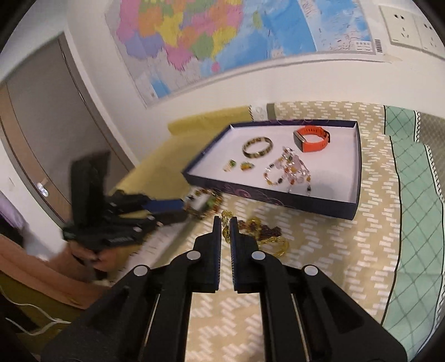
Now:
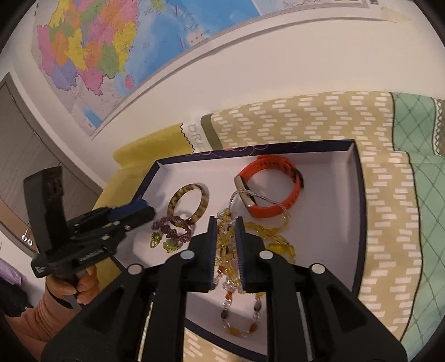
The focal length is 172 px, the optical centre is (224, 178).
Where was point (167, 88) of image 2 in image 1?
[246, 79]
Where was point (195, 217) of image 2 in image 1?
[265, 152]
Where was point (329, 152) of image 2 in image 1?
[344, 127]
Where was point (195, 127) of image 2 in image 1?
[261, 109]
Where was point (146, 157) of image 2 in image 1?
[207, 128]
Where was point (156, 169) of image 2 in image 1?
[227, 131]
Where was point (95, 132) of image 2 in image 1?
[155, 102]
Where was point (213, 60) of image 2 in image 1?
[284, 70]
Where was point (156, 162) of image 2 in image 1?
[230, 125]
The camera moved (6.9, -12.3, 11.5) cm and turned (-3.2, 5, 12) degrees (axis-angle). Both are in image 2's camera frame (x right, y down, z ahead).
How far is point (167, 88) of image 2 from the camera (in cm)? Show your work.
In image 1: (246, 79)
Lens distortion: too large to triangulate
Depth by eye ≈ 26.5 cm
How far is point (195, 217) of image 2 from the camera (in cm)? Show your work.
In image 1: (265, 152)
Lens distortion: small
Corrected for the turn = (265, 152) rotated by (3.2, -5, -12) degrees = (243, 136)
Shift in y = 136 − 217 = -81 px
Pixels from centre = 136 − 178 = -42 px
Depth = (focal length × move down − pixels from centre × move ahead) / shift = (172 × (-12.3) − (-42) × 11.5) / (-81) = (-2115.6 − (-483)) / (-81) = -1632.6 / (-81) = 20.2 cm
